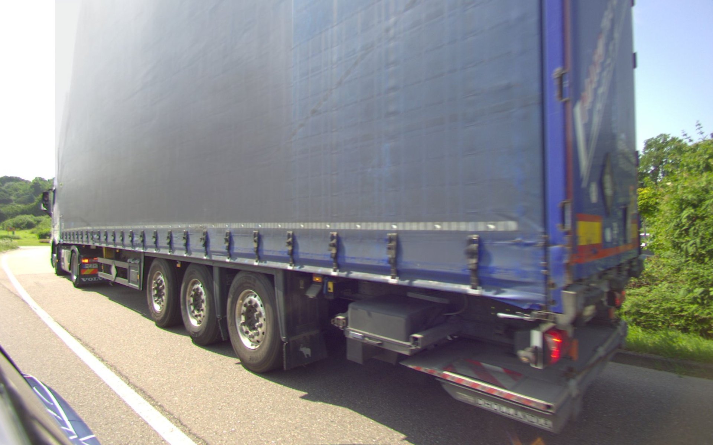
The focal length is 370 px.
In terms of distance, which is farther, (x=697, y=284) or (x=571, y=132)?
(x=571, y=132)

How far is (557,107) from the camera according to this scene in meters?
1.76

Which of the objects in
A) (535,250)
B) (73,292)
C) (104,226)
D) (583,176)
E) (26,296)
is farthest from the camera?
(73,292)

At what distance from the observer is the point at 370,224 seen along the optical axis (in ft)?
8.48

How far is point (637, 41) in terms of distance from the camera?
1549 mm

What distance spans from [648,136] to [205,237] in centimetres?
407

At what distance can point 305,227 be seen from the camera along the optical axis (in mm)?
3038

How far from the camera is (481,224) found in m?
2.03

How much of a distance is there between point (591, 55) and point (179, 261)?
4926 millimetres

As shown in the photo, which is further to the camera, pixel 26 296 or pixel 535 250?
pixel 26 296

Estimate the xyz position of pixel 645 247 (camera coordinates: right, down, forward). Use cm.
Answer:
(122, 11, 153)

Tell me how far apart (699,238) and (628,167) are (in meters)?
0.36

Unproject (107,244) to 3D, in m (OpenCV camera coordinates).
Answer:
(-4.81, 0.45, 7.30)

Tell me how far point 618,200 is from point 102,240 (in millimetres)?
8458

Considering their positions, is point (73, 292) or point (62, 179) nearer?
point (73, 292)

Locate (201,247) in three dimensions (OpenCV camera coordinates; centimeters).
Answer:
(-177, 31, 438)

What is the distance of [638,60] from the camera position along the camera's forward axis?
155 cm

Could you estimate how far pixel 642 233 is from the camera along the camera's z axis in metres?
1.53

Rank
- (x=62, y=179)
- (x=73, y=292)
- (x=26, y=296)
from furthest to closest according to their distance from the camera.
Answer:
(x=62, y=179) > (x=73, y=292) > (x=26, y=296)

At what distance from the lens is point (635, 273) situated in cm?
154

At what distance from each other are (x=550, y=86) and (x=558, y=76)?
0.17 feet

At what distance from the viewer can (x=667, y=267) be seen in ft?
4.85

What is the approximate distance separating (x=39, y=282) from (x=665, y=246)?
45.4ft
